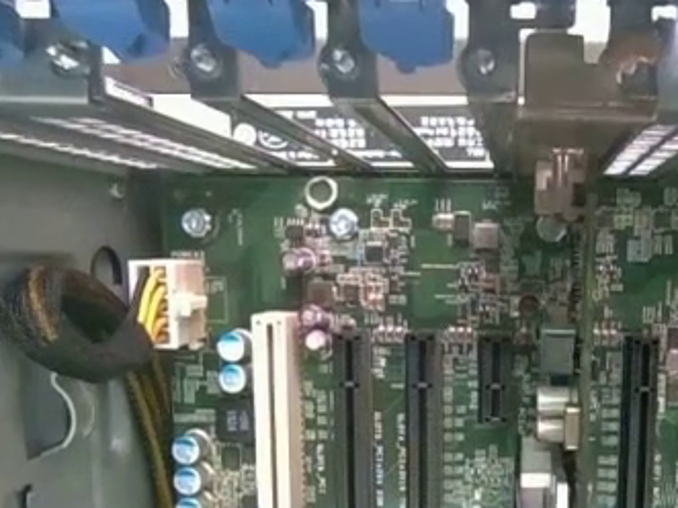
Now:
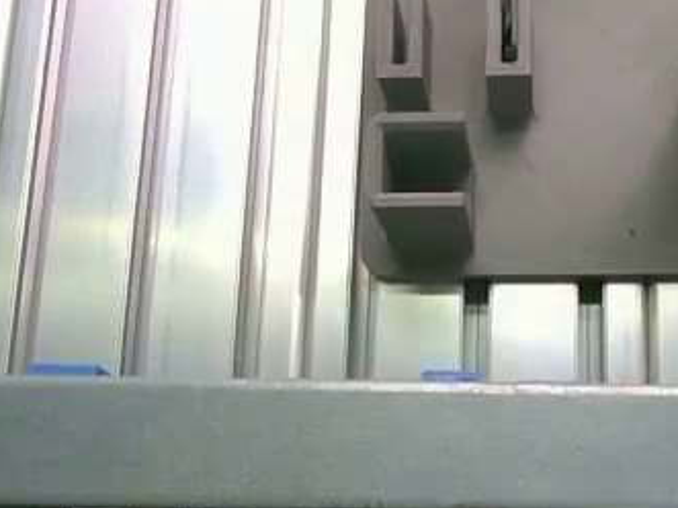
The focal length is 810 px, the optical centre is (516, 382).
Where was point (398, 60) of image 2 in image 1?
out of view
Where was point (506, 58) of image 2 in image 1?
out of view
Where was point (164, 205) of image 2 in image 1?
out of view
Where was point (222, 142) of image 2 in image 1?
out of view
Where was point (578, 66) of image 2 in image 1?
out of view
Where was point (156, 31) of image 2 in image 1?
out of view
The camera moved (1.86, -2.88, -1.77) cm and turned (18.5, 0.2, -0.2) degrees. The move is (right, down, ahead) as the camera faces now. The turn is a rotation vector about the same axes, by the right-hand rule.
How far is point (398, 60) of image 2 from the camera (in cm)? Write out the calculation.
Same point in image 1: out of view, so can't triangulate
Depth by eye: about 26.9 cm
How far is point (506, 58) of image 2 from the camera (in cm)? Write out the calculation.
Same point in image 1: out of view, so can't triangulate
Depth by eye: about 26.8 cm
